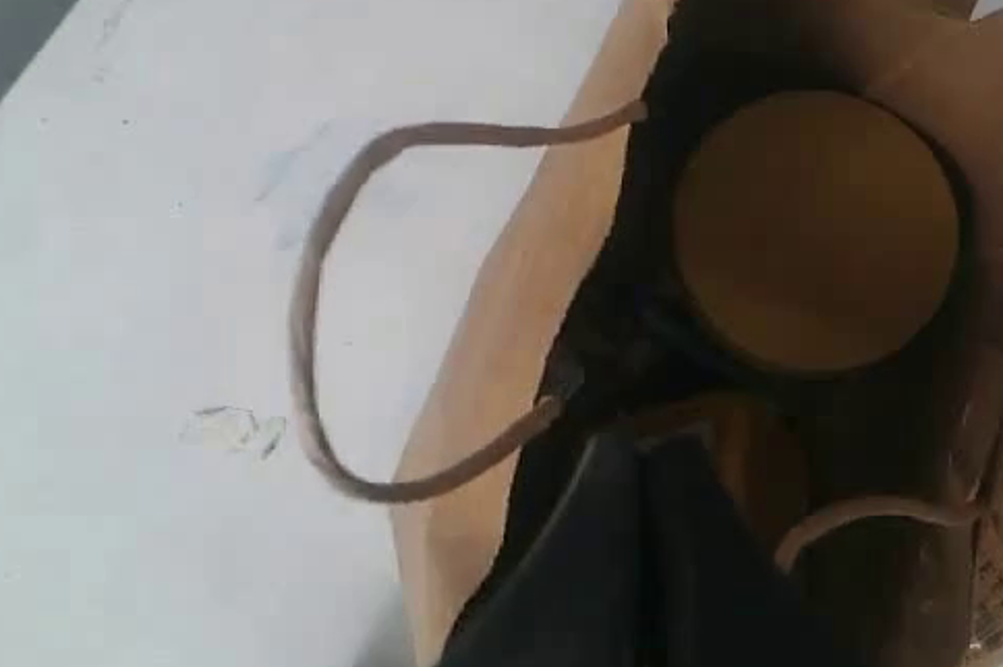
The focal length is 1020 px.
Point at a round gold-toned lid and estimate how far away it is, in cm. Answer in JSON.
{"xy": [815, 230], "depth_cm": 32.9}
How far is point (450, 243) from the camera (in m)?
0.52
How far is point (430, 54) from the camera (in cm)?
55.7
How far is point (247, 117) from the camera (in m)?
0.56
